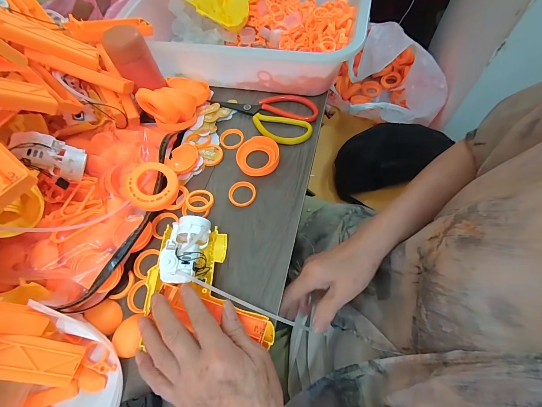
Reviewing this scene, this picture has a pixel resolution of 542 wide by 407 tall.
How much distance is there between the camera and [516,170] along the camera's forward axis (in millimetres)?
202

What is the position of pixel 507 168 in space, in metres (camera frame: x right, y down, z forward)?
(0.190, -0.028, 0.209)

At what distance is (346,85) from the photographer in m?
0.72

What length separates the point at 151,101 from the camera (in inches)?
13.13

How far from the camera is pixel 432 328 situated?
7.50 inches

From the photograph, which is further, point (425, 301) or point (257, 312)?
point (257, 312)

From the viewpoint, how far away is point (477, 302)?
175 millimetres

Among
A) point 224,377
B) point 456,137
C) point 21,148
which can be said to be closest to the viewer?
point 224,377

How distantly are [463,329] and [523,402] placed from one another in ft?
0.15

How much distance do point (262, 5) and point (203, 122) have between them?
0.881ft

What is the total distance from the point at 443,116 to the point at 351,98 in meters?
0.25

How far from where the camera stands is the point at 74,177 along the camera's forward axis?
1.022 feet

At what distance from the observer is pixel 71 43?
1.059 feet

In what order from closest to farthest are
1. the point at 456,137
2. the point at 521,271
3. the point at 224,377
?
the point at 521,271 → the point at 224,377 → the point at 456,137

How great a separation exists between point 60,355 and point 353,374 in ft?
0.89

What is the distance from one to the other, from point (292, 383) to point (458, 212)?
297 millimetres

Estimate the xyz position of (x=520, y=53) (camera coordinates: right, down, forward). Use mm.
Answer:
(421, -254, 442)

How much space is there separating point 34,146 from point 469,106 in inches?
28.24

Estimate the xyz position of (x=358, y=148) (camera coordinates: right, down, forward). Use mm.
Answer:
(201, -126, 602)

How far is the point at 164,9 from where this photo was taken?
1.608 ft

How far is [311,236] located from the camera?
0.48m

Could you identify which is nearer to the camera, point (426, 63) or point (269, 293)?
point (269, 293)

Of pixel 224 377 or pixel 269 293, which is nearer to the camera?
pixel 224 377
